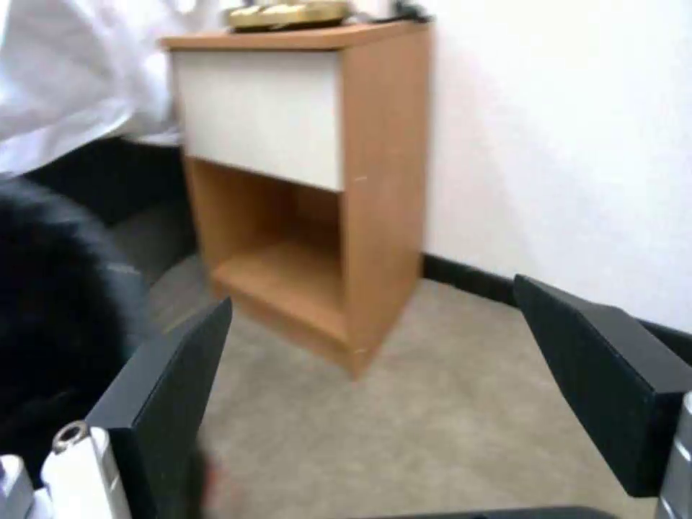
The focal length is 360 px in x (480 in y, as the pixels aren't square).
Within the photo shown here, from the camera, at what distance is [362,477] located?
51.3 centimetres

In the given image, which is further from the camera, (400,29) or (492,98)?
(492,98)

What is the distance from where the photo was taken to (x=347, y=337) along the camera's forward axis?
0.620m

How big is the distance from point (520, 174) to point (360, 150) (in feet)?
1.150

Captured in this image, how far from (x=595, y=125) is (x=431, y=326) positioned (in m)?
0.395

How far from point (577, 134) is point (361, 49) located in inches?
15.99

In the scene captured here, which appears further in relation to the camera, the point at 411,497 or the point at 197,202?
the point at 197,202

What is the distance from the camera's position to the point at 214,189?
2.523 ft

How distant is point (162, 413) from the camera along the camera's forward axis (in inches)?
3.23

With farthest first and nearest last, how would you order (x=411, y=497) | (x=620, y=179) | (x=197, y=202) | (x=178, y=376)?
(x=197, y=202) → (x=620, y=179) → (x=411, y=497) → (x=178, y=376)

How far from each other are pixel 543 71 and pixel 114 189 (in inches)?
31.72

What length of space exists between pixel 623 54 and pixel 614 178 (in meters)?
0.149

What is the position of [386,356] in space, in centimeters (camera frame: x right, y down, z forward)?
(8.0, 14.4, 68.4)

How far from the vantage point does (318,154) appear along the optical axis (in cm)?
52.3

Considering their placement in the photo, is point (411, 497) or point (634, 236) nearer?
point (411, 497)

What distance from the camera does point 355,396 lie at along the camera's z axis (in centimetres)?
62.2

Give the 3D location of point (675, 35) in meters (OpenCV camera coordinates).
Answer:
(0.478, -0.239, 0.513)

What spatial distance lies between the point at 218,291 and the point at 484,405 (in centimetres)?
57.8

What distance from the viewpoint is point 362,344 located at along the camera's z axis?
0.644 meters

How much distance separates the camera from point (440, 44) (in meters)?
0.691

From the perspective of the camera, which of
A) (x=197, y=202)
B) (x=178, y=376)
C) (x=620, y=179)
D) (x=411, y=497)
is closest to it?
(x=178, y=376)

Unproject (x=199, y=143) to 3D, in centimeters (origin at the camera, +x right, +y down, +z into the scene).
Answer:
(-27.2, -15.9, 66.9)

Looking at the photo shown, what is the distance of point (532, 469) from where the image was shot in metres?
0.509
